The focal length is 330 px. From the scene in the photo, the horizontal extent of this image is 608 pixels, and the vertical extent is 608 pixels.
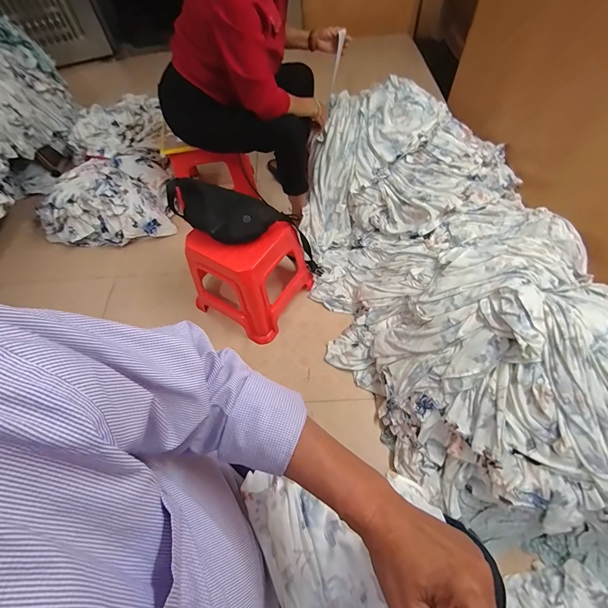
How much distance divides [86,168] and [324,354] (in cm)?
127.1

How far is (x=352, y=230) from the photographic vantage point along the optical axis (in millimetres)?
1289

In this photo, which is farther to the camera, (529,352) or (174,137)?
(174,137)

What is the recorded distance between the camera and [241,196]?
90.1 centimetres

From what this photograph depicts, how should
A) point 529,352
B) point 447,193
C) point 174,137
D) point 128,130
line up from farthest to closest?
point 128,130, point 174,137, point 447,193, point 529,352

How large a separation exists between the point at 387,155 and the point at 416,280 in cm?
52.3

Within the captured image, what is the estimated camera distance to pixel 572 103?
1.036 meters

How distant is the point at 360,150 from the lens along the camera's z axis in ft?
3.942

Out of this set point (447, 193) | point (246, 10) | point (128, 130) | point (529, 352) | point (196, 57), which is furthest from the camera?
point (128, 130)

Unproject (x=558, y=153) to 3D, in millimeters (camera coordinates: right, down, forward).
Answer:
(852, -503, 1106)

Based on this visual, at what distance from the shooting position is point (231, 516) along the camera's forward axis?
40.0 cm

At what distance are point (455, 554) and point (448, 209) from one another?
994 millimetres

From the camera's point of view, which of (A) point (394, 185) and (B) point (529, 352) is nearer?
(B) point (529, 352)

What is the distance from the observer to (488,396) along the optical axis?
72.9cm

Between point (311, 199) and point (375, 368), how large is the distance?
69.2 centimetres

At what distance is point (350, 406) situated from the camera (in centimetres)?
98.7

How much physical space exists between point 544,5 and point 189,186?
4.210 ft

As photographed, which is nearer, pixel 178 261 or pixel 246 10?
pixel 246 10

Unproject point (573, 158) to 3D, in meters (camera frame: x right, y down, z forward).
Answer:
(0.854, -0.460, 1.049)

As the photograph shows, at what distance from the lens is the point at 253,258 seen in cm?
89.6

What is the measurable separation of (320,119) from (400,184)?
1.191 feet

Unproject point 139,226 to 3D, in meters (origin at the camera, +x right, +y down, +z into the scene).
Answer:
(-0.656, -0.308, 1.320)

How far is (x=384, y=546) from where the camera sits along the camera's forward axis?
253 millimetres
